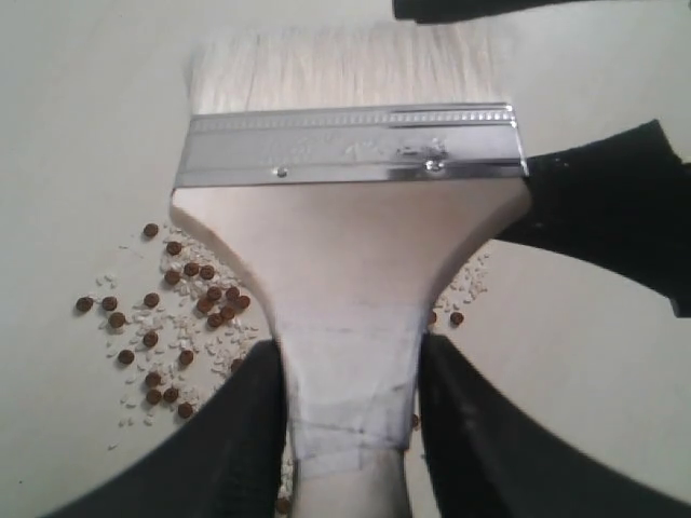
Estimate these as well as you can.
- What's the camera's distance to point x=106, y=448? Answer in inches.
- 10.7 inches
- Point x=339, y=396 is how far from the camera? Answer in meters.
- 0.091 meters
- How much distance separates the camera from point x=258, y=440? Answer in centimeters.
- 8.1 centimeters
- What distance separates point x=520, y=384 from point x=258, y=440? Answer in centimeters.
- 28.5 centimeters
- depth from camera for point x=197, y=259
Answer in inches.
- 11.6 inches
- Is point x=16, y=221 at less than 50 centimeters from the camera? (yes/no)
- yes
